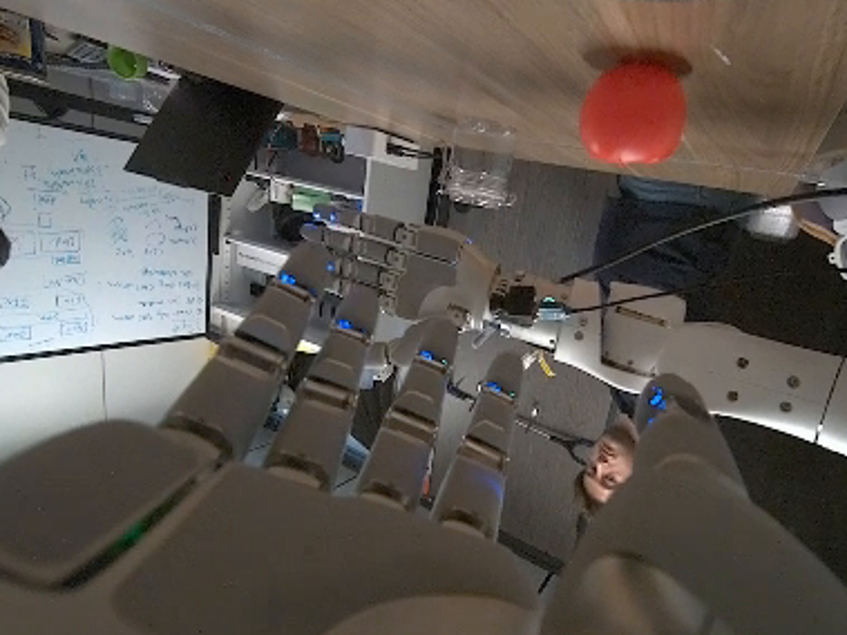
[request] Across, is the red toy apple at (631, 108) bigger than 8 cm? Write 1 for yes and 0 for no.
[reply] 0
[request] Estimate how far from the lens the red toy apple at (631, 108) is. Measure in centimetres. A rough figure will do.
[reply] 28
